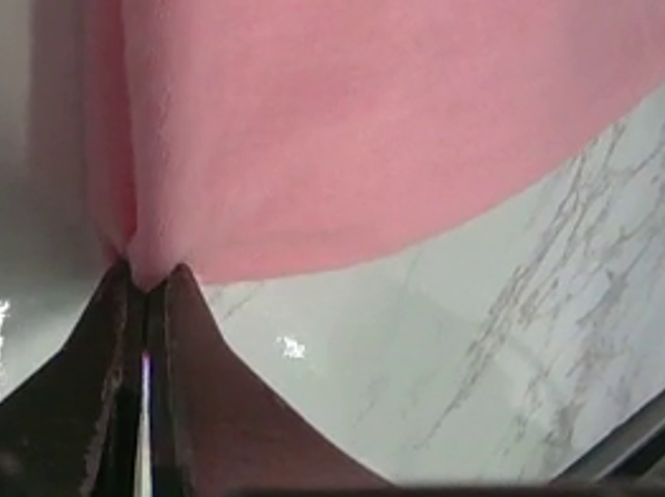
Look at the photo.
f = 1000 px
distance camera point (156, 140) 12.4 cm.
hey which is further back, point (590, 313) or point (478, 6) That would be point (590, 313).
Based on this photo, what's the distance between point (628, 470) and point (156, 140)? It's about 48.6 cm.
